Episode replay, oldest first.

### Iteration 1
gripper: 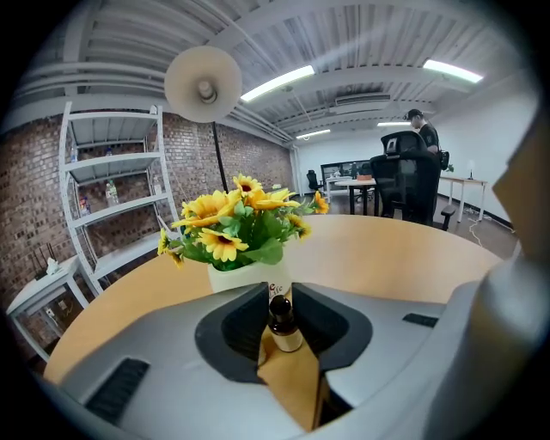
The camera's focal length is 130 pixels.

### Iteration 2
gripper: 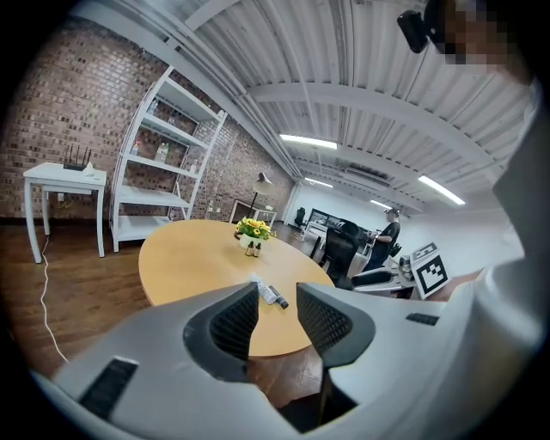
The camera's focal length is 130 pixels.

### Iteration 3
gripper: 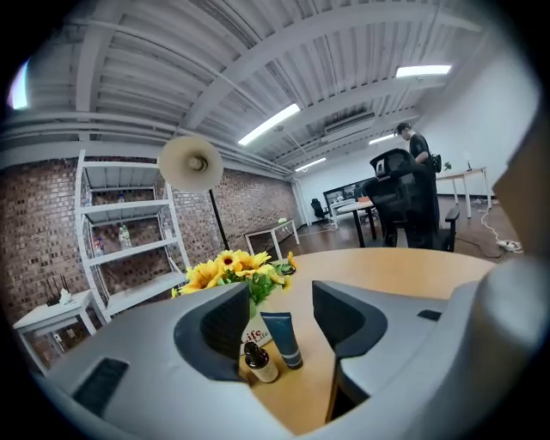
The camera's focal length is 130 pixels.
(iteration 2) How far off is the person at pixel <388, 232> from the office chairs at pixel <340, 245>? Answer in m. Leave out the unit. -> 1.48
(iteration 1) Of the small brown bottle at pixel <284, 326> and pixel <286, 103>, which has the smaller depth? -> small brown bottle at pixel <284, 326>
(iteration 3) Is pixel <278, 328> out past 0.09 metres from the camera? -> yes
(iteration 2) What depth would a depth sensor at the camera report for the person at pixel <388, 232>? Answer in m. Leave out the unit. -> 1.93
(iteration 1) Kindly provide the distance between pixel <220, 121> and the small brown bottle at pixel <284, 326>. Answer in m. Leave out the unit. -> 3.29
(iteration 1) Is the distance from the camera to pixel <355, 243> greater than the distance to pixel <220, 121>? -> no
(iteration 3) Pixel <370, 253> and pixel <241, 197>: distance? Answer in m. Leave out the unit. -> 3.09
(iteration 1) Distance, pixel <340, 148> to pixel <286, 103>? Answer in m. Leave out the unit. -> 2.65
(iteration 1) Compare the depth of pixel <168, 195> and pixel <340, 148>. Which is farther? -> pixel <340, 148>
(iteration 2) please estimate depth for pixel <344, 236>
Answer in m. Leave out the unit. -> 1.25
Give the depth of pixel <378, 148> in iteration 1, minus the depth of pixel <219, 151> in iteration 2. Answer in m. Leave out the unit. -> 1.36
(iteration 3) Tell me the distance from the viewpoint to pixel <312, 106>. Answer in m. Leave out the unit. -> 2.24
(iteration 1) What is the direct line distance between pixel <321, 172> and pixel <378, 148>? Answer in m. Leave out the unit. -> 2.38
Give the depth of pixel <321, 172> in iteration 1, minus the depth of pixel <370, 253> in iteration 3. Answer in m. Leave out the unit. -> 4.52
